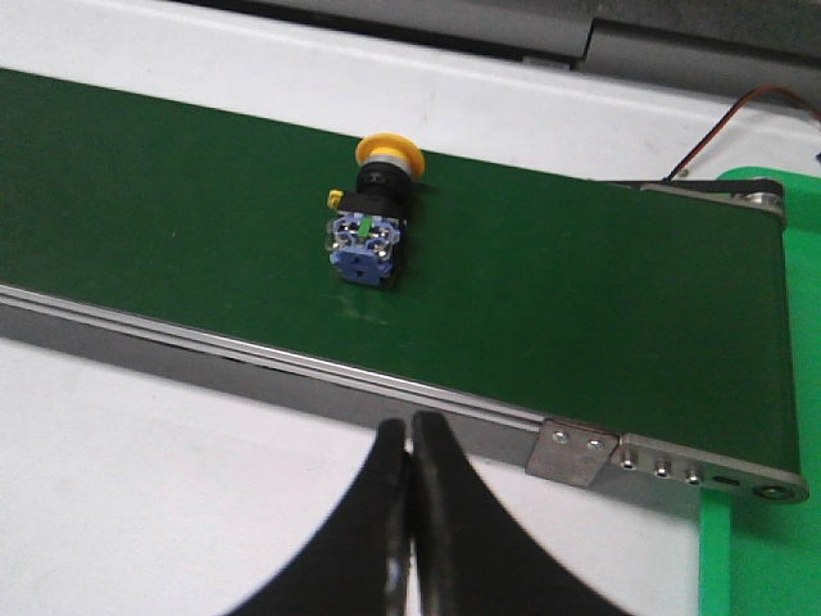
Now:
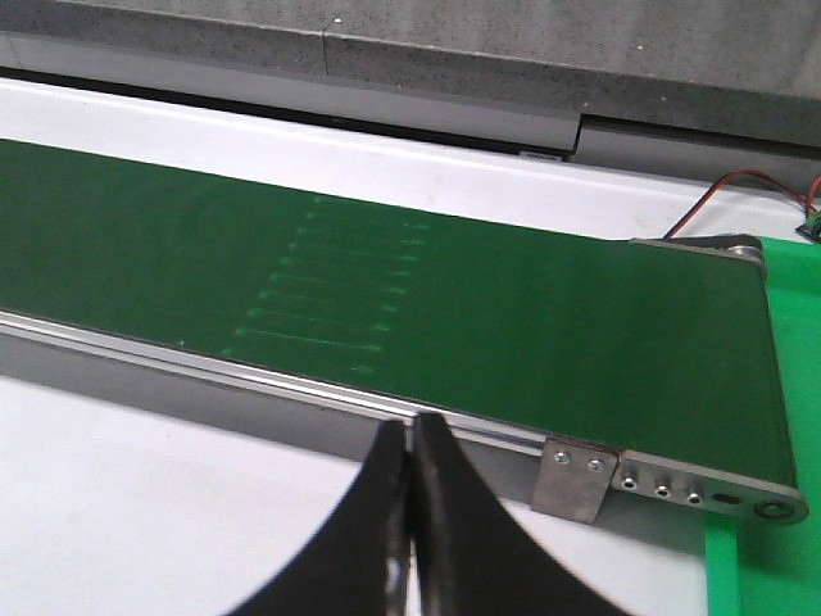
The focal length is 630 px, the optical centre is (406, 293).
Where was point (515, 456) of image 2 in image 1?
[512, 430]
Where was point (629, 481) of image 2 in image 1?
[628, 464]
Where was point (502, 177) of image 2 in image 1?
[503, 91]
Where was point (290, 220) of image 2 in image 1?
[271, 161]
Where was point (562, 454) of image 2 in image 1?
[561, 435]
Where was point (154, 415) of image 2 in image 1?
[138, 372]
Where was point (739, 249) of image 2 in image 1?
[758, 197]
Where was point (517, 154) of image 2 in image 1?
[520, 61]
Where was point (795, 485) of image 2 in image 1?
[798, 470]
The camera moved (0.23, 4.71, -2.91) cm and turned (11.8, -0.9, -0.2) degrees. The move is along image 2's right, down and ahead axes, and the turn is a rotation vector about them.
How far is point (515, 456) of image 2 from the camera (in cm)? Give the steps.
Same point in image 1: (512, 430)
Lens distortion: small
With the camera's turn undone = (512, 430) rotated by (-11.8, 0.9, 0.2) degrees = (529, 575)
Disparity in y = 575 − 456 = 119 px
Pixels from centre = 575 − 293 = 282 px
Depth = (focal length × move down − pixels from centre × move ahead) / disparity = (630 × 4.71 − 282 × (-2.91)) / 119 = (2967.3 − (-820.62)) / 119 = 3787.92 / 119 = 31.8 cm
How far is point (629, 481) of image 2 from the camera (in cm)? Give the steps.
Same point in image 1: (628, 464)
Lens distortion: small
With the camera's turn undone = (628, 464) rotated by (-11.8, 0.9, 0.2) degrees = (657, 616)
Disparity in y = 616 − 481 = 135 px
Pixels from centre = 616 − 293 = 323 px
Depth = (focal length × move down − pixels from centre × move ahead) / disparity = (630 × 4.71 − 323 × (-2.91)) / 135 = (2967.3 − (-939.93)) / 135 = 3907.23 / 135 = 28.9 cm
